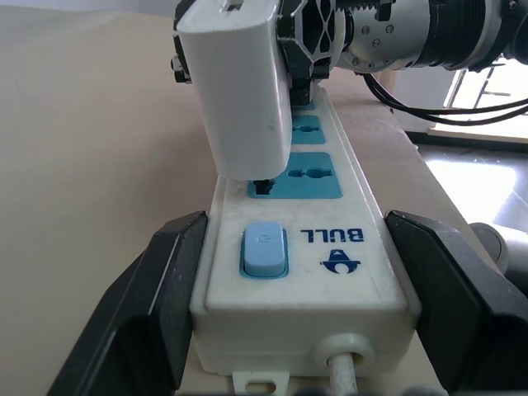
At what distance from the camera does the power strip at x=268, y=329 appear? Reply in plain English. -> The camera is separated from the power strip at x=268, y=329 by 81 millimetres.
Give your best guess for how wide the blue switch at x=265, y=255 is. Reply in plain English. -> Measured across, the blue switch at x=265, y=255 comes to 12 millimetres.
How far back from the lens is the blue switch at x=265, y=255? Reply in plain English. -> Measured from the camera, the blue switch at x=265, y=255 is 86 millimetres away.
